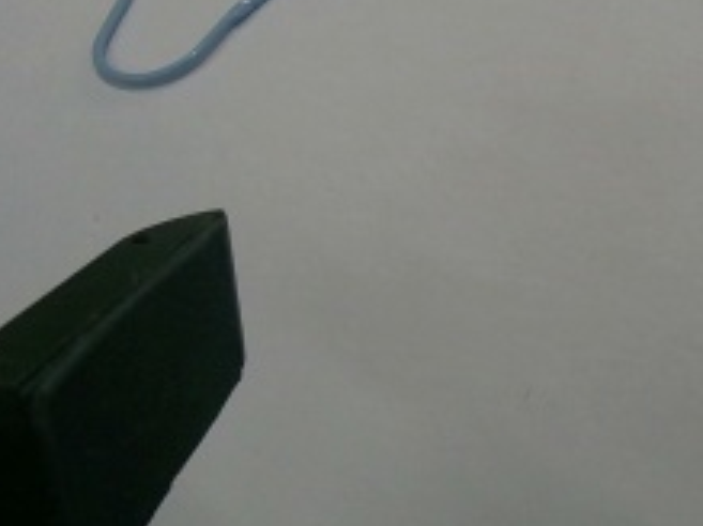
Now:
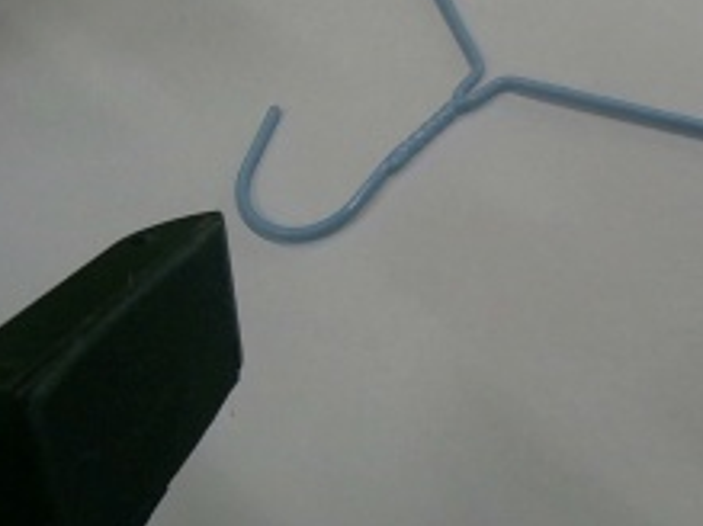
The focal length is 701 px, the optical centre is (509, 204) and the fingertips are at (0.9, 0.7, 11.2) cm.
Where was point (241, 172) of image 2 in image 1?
[97, 42]
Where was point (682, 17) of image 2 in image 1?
out of view
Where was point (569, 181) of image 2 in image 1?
[391, 12]
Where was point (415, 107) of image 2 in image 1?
out of view
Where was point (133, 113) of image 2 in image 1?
out of view
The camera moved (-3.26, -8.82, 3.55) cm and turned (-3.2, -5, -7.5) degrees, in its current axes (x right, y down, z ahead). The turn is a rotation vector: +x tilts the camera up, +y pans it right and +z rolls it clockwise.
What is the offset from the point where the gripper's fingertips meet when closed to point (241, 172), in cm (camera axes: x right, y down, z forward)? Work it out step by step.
Match in image 1: (97, 42)
Lens distortion: small
With the camera's turn undone = (97, 42) rotated by (3.2, 5, 7.5) degrees = (195, -39)
Parallax in y = -39 - 172 = -211 px
Pixels from centre = -39 - 204 = -243 px
Depth = (focal length · move down - pixels from centre · move ahead) / parallax = (701 · (-8.82) - (-243) · 3.55) / (-211) = (-6182.82 - (-862.65)) / (-211) = -5320.17 / (-211) = 25.2 cm
Right of the camera = (x - centre x) · depth / focal length = (241 - 509) · 25.2 / 701 = -9.6 cm
Down from the camera = (y - centre y) · depth / focal length = (172 - 204) · 25.2 / 701 = -1.2 cm
From the fingertips = (right, down, depth) - fingertips = (-9.6, -1.2, 25.2) - (0.9, 0.7, 11.2) = (-10.5, -1.9, 14.0) cm
Is that point where the fingertips would close? no
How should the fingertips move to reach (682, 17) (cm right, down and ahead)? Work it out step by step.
Match in image 1: out of view, so can't triangulate
Depth ≈ 27.2 cm
Right of the camera = (x - centre x) · depth / focal length = (682 - 509) · 27.2 / 701 = 6.7 cm
Down from the camera = (y - centre y) · depth / focal length = (17 - 204) · 27.2 / 701 = -7.3 cm
From the fingertips = (right, down, depth) - fingertips = (6.7, -7.3, 27.2) - (0.9, 0.7, 11.2) = (5.8, -8.0, 16.0) cm
Is that point where the fingertips would close? no
